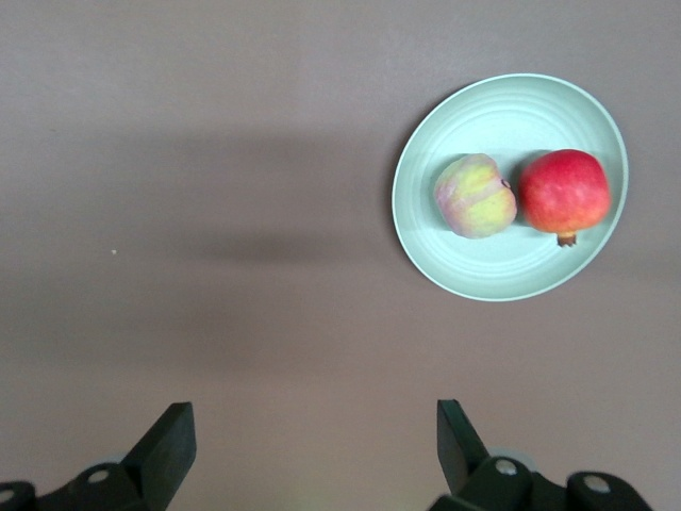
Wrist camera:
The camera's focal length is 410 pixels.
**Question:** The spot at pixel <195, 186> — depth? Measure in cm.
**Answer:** I'd estimate 44 cm.

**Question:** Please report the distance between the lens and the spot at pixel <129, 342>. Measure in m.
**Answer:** 0.51 m from the camera.

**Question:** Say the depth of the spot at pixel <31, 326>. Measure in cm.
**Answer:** The camera is 51 cm from the spot at pixel <31, 326>.

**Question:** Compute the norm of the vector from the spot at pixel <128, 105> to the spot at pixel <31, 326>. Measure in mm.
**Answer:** Roughly 310 mm in a straight line.

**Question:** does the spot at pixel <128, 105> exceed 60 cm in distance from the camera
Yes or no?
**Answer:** no

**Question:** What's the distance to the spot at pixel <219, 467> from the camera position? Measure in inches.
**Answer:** 22 in or so.

